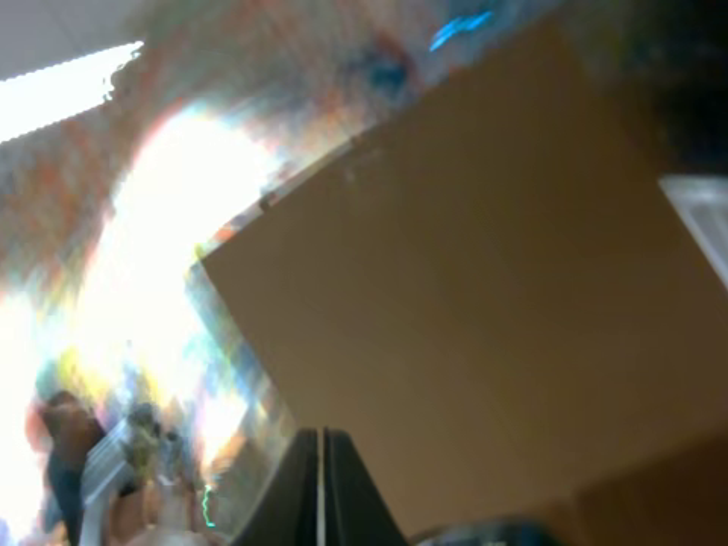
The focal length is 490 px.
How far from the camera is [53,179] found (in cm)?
159.1

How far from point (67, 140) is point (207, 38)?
1.977 ft

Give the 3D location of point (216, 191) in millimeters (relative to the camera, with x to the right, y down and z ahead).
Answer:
(-450, -246, 1460)

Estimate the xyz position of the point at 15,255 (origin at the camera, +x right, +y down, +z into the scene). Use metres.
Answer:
(-1.224, -0.061, 1.623)

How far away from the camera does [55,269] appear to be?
1583 millimetres

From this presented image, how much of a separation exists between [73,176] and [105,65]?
379 mm

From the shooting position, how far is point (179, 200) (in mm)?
1477

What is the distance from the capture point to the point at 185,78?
1.475 metres

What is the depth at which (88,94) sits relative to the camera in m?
1.497

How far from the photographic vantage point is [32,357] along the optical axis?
62.78 inches

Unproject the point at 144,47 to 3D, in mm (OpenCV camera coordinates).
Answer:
(-694, -713, 1494)

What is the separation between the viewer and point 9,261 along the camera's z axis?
1.630m

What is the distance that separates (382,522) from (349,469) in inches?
0.62

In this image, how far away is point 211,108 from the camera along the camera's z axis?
4.775ft

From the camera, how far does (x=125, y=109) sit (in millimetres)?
1527
